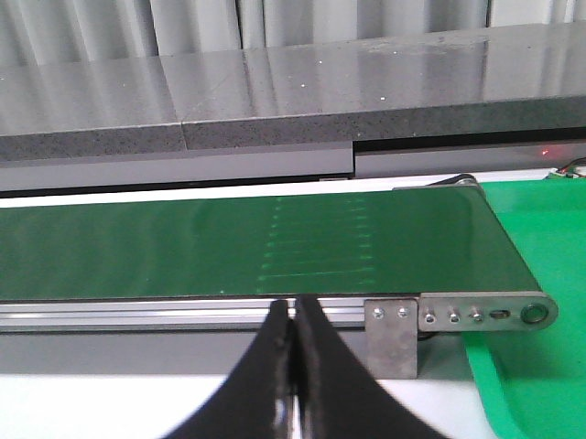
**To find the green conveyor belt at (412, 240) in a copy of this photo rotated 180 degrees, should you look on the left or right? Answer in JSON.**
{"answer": "left"}

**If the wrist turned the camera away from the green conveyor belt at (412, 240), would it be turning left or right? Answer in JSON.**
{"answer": "left"}

